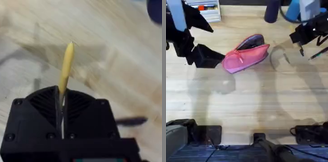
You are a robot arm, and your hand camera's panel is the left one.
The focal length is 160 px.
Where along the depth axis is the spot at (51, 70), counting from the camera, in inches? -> 11.7 inches.
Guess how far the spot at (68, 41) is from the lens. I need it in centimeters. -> 30.0 centimeters.
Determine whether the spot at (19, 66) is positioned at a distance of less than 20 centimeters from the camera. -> No.
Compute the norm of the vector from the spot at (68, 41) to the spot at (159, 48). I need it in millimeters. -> 194 millimeters.
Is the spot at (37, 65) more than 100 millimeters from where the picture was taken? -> Yes.
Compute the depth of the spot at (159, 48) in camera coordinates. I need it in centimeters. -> 36.3 centimeters.
